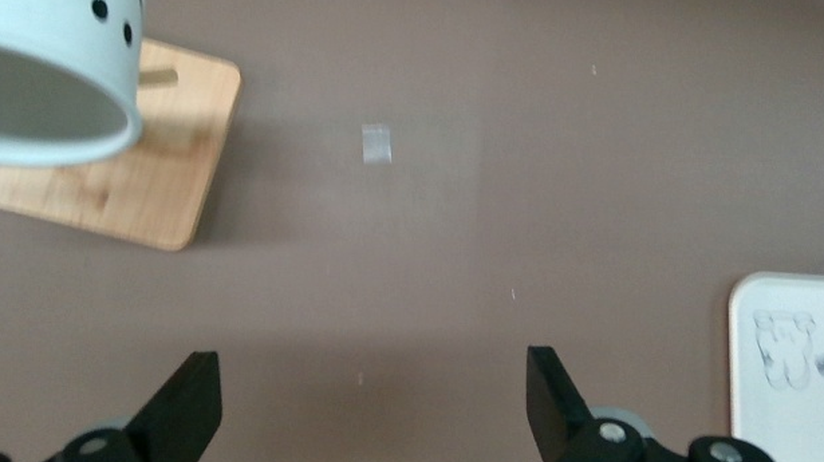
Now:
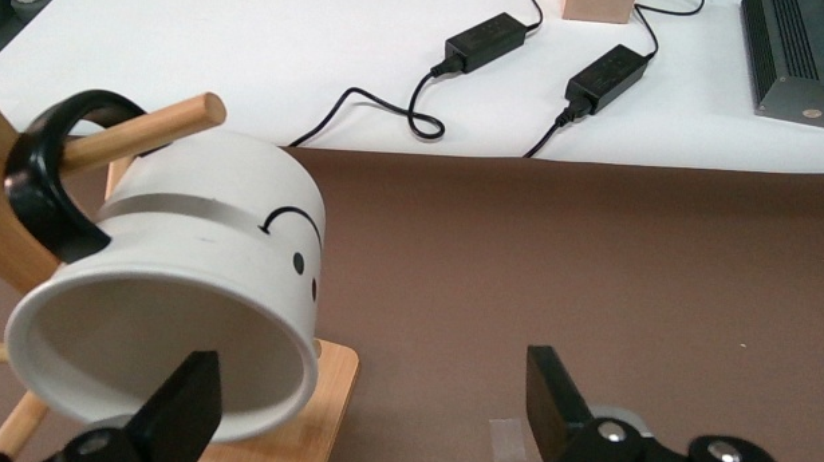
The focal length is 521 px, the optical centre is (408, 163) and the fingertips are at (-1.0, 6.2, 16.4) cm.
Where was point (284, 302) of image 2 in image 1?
[82, 53]
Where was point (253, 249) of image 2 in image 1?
out of view
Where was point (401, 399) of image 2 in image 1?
[283, 109]
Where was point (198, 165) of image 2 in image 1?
out of view
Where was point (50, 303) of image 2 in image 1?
out of view
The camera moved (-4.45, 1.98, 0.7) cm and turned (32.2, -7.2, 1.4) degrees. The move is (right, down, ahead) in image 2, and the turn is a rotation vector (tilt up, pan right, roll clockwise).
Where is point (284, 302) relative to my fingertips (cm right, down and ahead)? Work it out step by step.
In image 1: (82, 53)
Lens distortion: small
Corrected for the turn = (82, 53) rotated by (-32.2, 7.2, -1.4) degrees = (157, 361)
Disparity in x = 157 - 284 = -127 px
Pixels from centre = 157 - 408 = -251 px
Depth = (focal length · move right - pixels from centre · move ahead) / disparity = (521 · (-4.45) - (-251) · 0.7) / (-127) = (-2318.45 - (-175.7)) / (-127) = -2142.75 / (-127) = 16.9 cm
Right of the camera = (x - centre x) · depth / focal length = (284 - 408) · 16.9 / 521 = -4.0 cm
Down from the camera = (y - centre y) · depth / focal length = (302 - 163) · 16.9 / 521 = 4.5 cm
From the fingertips = (right, down, depth) - fingertips = (-4.0, 4.5, 16.9) - (-1.0, 6.2, 16.4) = (-3.0, -1.7, 0.5) cm
Would the fingertips close on that exact spot? maybe
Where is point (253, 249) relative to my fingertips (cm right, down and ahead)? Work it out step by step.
In image 1: out of view, so can't triangulate
Depth ≈ 16.8 cm
Right of the camera = (x - centre x) · depth / focal length = (253 - 408) · 16.8 / 521 = -5.0 cm
Down from the camera = (y - centre y) · depth / focal length = (249 - 163) · 16.8 / 521 = 2.8 cm
From the fingertips = (right, down, depth) - fingertips = (-5.0, 2.8, 16.8) - (-1.0, 6.2, 16.4) = (-4.0, -3.4, 0.4) cm
Would the fingertips close on that exact spot? no
